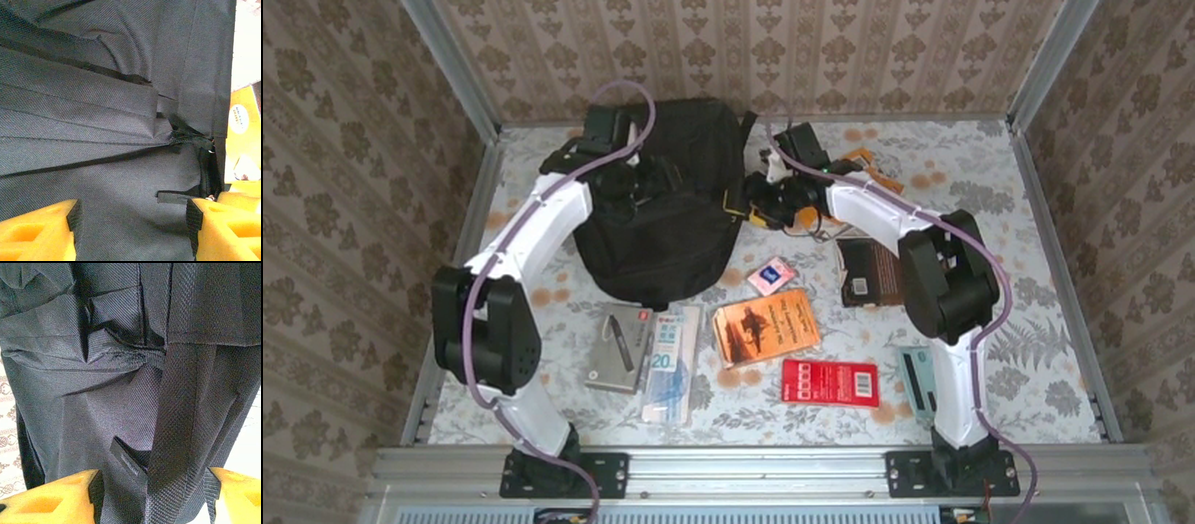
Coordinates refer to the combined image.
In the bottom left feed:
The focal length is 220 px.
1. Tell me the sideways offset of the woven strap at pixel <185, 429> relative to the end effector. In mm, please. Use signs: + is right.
+12
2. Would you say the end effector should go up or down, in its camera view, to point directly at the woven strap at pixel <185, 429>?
up
